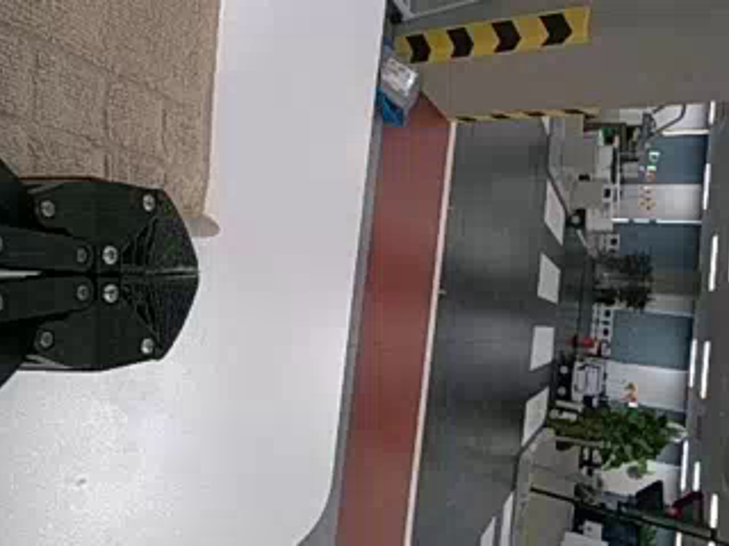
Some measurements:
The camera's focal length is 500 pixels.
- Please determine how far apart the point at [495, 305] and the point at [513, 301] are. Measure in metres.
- ~0.71 m
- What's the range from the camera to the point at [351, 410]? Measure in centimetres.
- ~217 cm
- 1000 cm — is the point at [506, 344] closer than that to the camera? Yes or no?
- yes
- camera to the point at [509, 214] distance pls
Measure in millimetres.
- ~4552 mm
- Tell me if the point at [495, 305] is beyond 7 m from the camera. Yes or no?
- no
